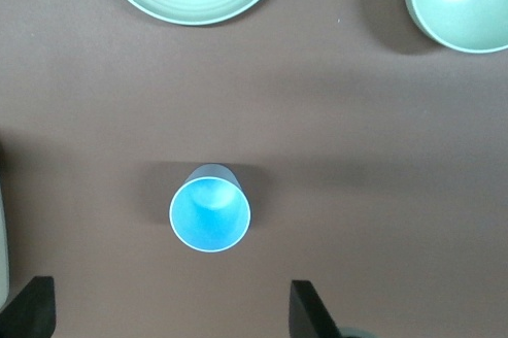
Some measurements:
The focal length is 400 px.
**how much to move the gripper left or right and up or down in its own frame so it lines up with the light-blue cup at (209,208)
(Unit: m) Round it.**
Right: 0.02 meters; down: 0.03 meters

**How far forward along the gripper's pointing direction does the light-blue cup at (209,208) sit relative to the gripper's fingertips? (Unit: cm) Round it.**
30 centimeters

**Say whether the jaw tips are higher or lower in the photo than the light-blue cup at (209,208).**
Lower

